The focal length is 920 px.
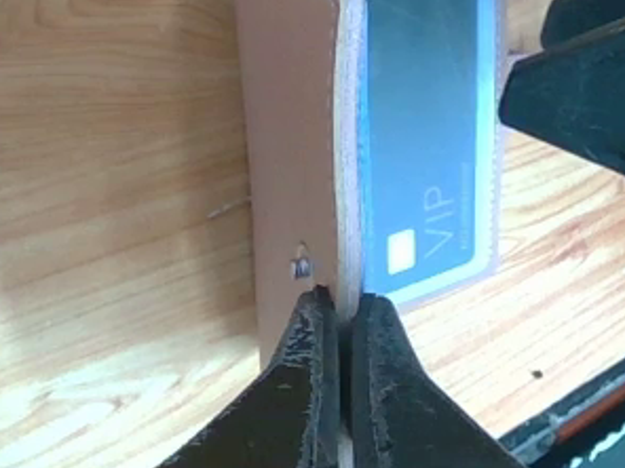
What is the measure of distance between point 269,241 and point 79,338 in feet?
0.150

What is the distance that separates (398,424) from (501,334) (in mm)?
202

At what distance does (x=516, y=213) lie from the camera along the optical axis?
0.892ft

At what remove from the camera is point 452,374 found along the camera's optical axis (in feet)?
0.919

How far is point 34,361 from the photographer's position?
19.6 cm

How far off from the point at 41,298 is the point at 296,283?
0.053 m

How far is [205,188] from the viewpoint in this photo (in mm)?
206

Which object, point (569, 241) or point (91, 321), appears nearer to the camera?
point (91, 321)

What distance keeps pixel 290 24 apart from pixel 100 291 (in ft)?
0.255

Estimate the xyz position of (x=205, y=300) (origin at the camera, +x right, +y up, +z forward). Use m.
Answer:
(-0.025, -0.015, 0.216)

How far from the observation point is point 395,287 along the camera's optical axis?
23.8 centimetres

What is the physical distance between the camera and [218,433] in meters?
0.090

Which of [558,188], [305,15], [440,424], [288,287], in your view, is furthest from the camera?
[558,188]

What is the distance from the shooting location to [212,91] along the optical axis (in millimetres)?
198

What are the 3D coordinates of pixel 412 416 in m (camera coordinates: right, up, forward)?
(0.010, -0.019, 0.095)

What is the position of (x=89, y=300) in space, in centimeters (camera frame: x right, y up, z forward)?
(-4.7, -1.4, 19.8)

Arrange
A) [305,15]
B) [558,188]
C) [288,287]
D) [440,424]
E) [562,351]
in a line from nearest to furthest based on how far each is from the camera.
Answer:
[440,424]
[305,15]
[288,287]
[558,188]
[562,351]

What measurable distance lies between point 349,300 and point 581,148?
0.070m

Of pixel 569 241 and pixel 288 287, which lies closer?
pixel 288 287

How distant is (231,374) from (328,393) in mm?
128

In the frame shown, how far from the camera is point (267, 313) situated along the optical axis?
0.717 ft

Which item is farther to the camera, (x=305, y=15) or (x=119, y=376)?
(x=119, y=376)

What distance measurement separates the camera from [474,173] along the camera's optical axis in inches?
9.50
